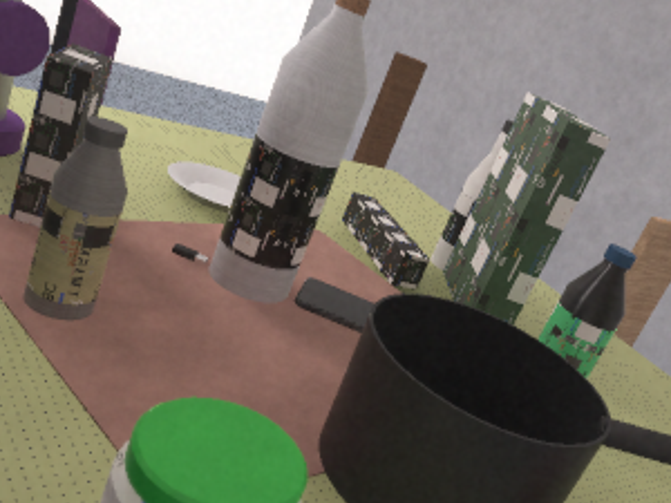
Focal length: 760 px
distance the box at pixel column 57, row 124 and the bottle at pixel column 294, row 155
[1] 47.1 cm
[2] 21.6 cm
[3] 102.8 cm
[2]
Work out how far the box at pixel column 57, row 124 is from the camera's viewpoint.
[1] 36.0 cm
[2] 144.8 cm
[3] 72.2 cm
[3]
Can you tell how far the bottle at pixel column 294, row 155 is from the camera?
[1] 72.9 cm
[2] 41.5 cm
[1]
